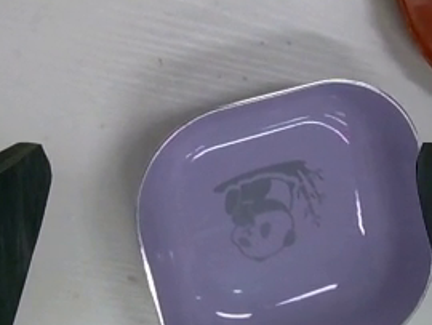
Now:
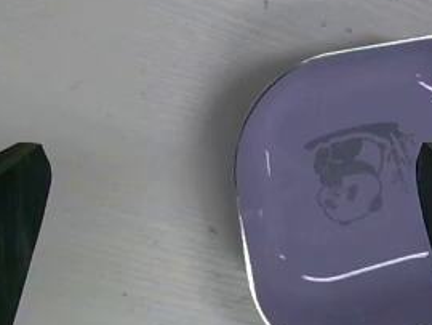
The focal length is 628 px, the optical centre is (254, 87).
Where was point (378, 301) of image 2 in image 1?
out of view
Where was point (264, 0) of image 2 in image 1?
[159, 59]
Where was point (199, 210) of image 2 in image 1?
[114, 261]
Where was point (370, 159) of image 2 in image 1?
[280, 197]
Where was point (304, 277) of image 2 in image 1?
[219, 314]
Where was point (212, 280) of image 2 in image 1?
out of view
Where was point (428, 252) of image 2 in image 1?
[344, 279]
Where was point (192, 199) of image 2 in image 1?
[107, 251]
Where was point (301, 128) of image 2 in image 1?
[207, 175]
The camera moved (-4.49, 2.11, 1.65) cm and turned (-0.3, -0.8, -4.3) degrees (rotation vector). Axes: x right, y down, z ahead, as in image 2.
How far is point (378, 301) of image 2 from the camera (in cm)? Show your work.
Match in image 1: out of view, so can't triangulate
Depth by eye ~ 31.3 cm
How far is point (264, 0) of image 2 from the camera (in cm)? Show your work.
Match in image 1: (159, 59)
Lens distortion: small
Without the rotation = (159, 59) rotated by (0.3, 0.8, 4.3) degrees = (170, 49)
Disparity in x = 170 - 264 = -94 px
Pixels from centre = 170 - 254 = -84 px
Depth = (focal length * move right - pixels from centre * move ahead) / disparity = (628 * (-4.49) - (-84) * 1.65) / (-94) = (-2819.72 - (-138.6)) / (-94) = -2681.12 / (-94) = 28.5 cm
